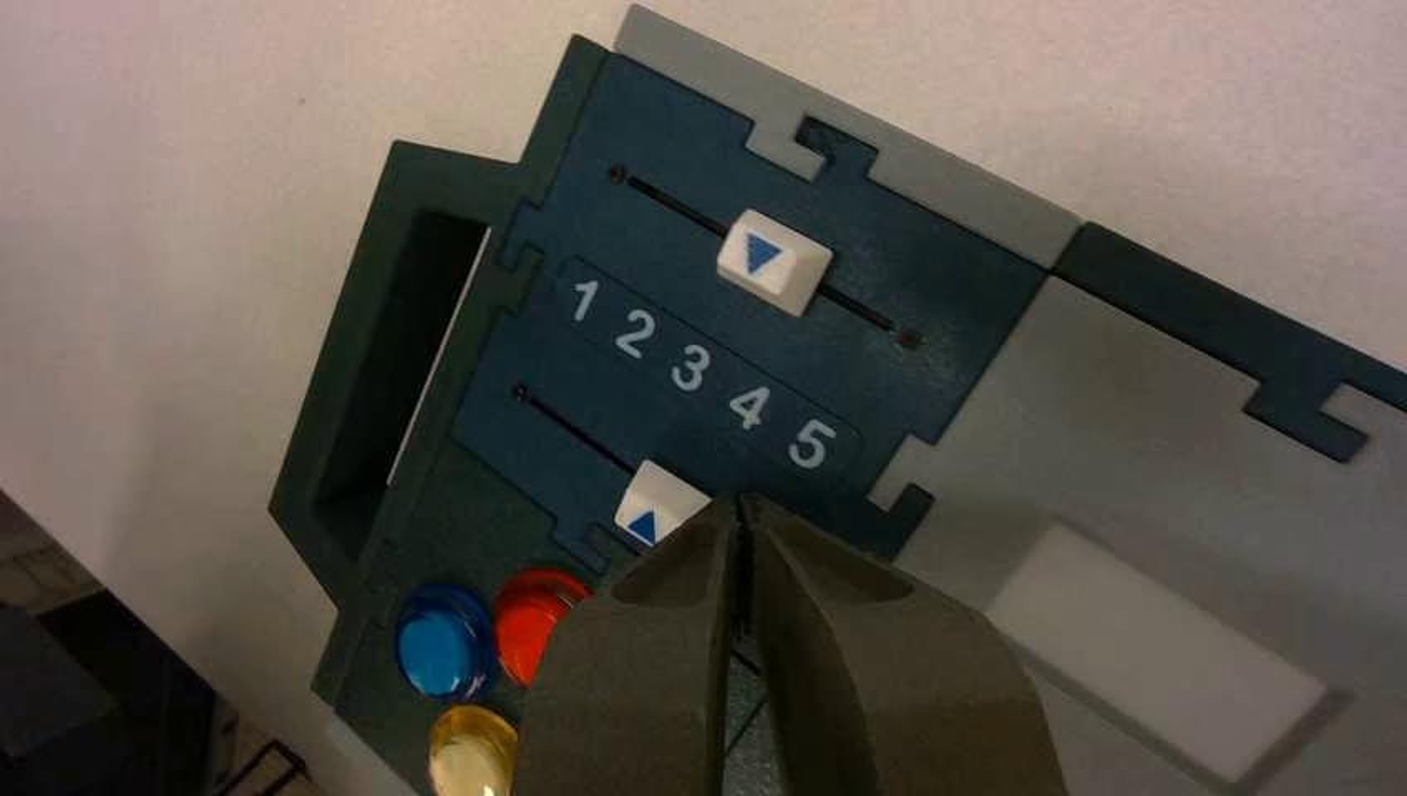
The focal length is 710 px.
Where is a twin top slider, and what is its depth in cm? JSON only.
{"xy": [775, 262], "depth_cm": 12.5}
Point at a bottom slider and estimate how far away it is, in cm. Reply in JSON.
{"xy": [661, 503], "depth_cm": 15.2}
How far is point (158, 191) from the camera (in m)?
0.340
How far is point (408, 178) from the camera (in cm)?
17.3
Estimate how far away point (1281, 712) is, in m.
0.118
